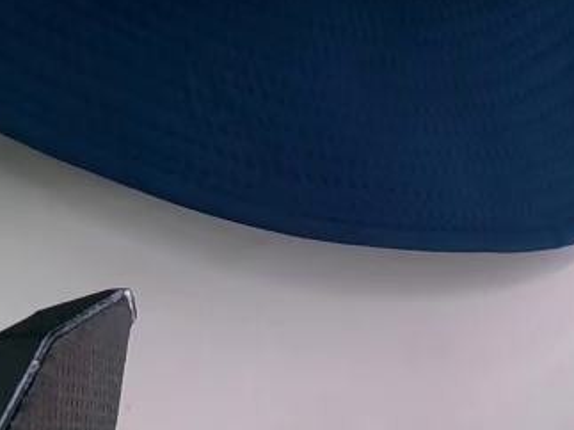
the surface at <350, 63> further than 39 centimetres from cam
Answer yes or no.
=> No
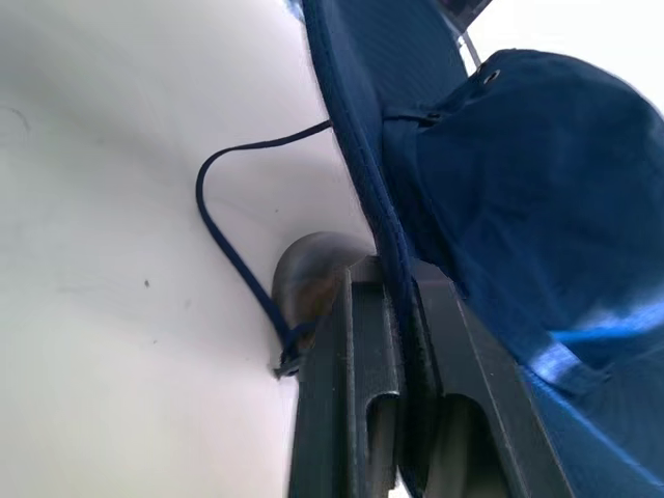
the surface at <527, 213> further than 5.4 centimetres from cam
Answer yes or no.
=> Yes
